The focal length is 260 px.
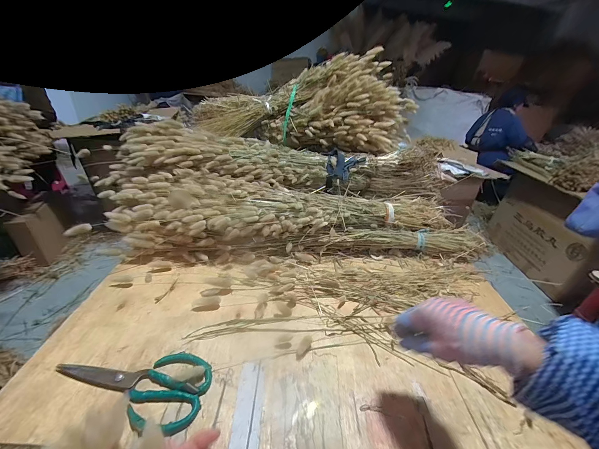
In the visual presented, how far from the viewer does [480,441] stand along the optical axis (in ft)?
1.214

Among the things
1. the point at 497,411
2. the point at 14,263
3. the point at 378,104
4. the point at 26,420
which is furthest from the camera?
the point at 14,263

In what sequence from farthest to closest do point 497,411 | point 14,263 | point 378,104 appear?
point 14,263 → point 378,104 → point 497,411

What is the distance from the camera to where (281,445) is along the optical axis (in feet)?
1.127

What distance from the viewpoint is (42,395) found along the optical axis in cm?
36.5

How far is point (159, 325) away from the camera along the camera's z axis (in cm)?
47.5

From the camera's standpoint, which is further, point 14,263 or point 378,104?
point 14,263

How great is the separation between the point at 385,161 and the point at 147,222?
0.718 metres

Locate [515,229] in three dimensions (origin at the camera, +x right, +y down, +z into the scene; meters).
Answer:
(1.577, 0.034, 1.902)

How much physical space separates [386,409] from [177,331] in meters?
0.369

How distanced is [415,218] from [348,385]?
502 millimetres

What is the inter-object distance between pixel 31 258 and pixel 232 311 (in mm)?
1404

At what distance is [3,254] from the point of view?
4.966 feet

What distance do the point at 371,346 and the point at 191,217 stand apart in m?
0.470

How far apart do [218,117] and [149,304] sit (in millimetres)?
809

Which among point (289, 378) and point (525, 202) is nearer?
point (289, 378)

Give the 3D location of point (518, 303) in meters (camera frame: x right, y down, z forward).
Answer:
(1.257, 0.450, 1.493)

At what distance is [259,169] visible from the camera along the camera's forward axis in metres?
0.792

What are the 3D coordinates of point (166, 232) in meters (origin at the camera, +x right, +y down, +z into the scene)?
(-0.324, 0.019, 0.633)

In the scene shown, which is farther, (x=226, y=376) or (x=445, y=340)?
(x=226, y=376)

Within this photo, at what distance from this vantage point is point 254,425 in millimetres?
359

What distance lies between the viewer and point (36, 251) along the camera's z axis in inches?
50.84

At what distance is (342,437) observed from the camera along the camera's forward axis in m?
0.358
